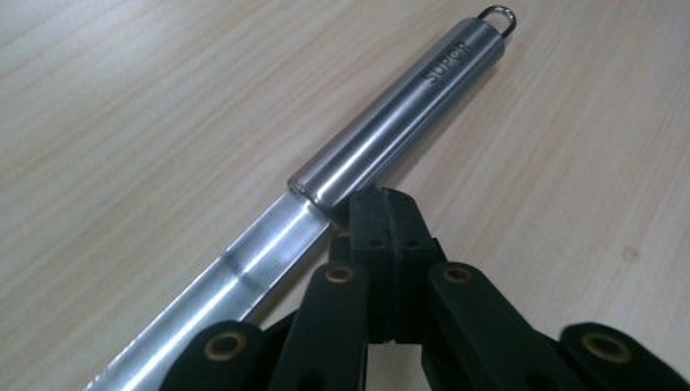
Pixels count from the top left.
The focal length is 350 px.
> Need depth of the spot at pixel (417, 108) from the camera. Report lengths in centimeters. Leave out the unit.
12.5
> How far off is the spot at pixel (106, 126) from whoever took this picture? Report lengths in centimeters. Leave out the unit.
12.2
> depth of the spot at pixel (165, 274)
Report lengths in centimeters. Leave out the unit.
10.6
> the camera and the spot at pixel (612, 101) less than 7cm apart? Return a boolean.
false
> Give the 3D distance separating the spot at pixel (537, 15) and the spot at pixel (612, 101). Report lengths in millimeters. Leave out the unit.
51
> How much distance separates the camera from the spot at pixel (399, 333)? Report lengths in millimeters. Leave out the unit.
77
